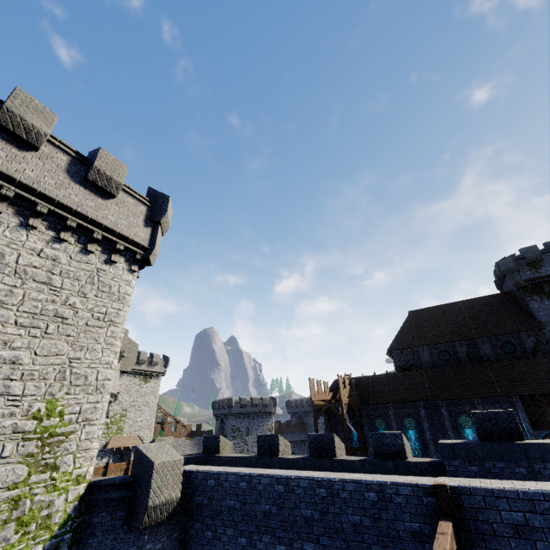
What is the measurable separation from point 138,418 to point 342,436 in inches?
1247

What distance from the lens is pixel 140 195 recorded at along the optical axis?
14086mm

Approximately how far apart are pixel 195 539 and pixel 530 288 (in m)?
37.4

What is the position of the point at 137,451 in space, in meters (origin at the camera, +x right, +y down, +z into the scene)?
(-5.09, 6.52, 10.15)

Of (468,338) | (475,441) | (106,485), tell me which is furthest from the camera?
(468,338)

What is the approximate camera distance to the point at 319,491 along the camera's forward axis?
8492mm

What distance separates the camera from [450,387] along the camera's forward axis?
28.2 m

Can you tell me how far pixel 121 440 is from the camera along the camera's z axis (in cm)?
3988

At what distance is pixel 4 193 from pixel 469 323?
4023 cm

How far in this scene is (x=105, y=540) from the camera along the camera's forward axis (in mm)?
8898

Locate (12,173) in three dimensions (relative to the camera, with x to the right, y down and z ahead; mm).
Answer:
(-9084, -3524, 9516)

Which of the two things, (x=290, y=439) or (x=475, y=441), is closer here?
(x=475, y=441)

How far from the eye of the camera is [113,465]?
506 inches

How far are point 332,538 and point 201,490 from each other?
527 centimetres

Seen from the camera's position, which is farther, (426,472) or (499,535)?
(426,472)

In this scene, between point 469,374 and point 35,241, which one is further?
point 469,374

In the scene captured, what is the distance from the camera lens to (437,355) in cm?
3212

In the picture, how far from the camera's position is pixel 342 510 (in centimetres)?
801

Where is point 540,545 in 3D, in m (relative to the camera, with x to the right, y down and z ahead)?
(5.75, 5.87, 5.97)

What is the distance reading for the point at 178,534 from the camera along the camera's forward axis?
10.1m

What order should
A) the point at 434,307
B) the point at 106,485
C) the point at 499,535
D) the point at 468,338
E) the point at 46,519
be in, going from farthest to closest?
the point at 434,307 → the point at 468,338 → the point at 106,485 → the point at 46,519 → the point at 499,535

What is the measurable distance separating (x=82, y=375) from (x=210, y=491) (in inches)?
254

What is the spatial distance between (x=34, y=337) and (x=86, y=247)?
3.86 metres
